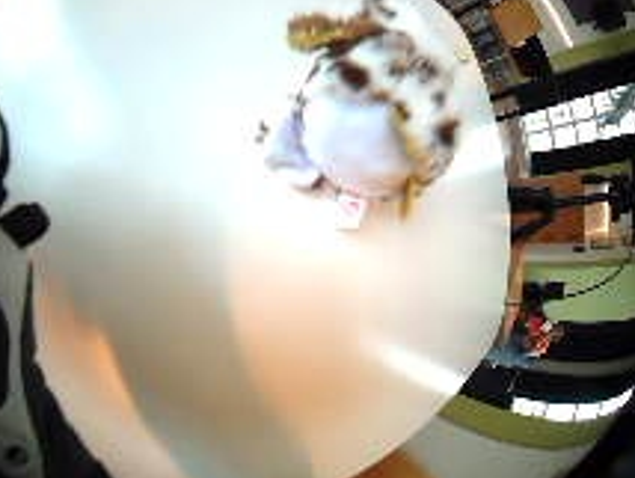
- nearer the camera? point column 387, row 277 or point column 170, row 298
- Point column 170, row 298 is the nearer one.
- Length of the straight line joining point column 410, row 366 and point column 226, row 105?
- Roughly 292 mm in a straight line.
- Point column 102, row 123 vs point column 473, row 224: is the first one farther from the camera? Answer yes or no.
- no
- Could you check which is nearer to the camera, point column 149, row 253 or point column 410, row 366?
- Going with point column 149, row 253.
